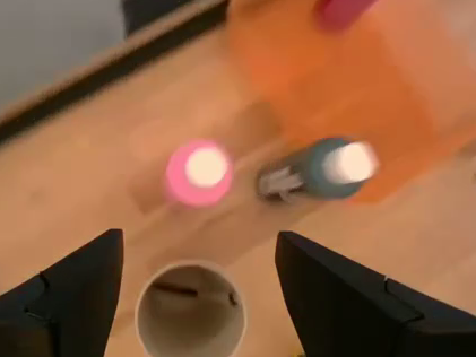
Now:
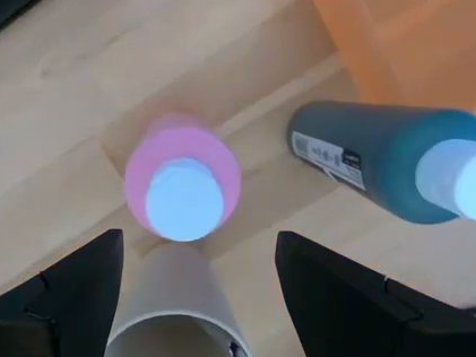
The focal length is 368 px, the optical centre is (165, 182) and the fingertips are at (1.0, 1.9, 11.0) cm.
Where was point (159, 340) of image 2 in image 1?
[170, 311]
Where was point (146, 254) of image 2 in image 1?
[155, 269]
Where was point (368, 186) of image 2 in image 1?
[304, 181]
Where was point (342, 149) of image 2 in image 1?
[289, 167]
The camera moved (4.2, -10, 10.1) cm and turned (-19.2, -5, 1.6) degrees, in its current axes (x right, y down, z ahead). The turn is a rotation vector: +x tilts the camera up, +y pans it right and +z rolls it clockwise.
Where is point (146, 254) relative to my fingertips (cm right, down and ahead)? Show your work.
Same point in image 1: (155, 269)
Lens distortion: small
Corrected for the turn = (155, 269) rotated by (19.2, 5, -1.6) degrees = (188, 144)
Parallax in y = 144 - 254 = -110 px
Pixels from centre = 144 - 182 = -38 px
Depth = (focal length × move down - pixels from centre × move ahead) / parallax = (368 × (-10) - (-38) × 10.1) / (-110) = (-3680 - (-383.8)) / (-110) = -3296.2 / (-110) = 30.0 cm
Right of the camera = (x - centre x) × depth / focal length = (146 - 165) × 30.0 / 368 = -1.5 cm
Down from the camera = (y - centre y) × depth / focal length = (254 - 182) × 30.0 / 368 = 5.9 cm
Offset = (right, down, depth) - fingertips = (-1.5, 5.9, 30.0) - (1.0, 1.9, 11.0) = (-2.5, 4.0, 19.0) cm
If I closed now, would that point be between the fingertips? no
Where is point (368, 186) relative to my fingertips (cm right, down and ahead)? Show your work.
Same point in image 1: (304, 181)
Lens distortion: small
Corrected for the turn = (304, 181) rotated by (19.2, 5, -1.6) degrees = (351, 45)
Parallax in y = 45 - 186 = -141 px
Pixels from centre = 45 - 182 = -137 px
Depth = (focal length × move down - pixels from centre × move ahead) / parallax = (368 × (-10) - (-137) × 10.1) / (-141) = (-3680 - (-1383.7)) / (-141) = -2296.3 / (-141) = 16.3 cm
Right of the camera = (x - centre x) × depth / focal length = (368 - 165) × 16.3 / 368 = 9.0 cm
Down from the camera = (y - centre y) × depth / focal length = (186 - 182) × 16.3 / 368 = 0.2 cm
Offset = (right, down, depth) - fingertips = (9.0, 0.2, 16.3) - (1.0, 1.9, 11.0) = (8.0, -1.7, 5.3) cm
If I closed now, would that point be between the fingertips? no
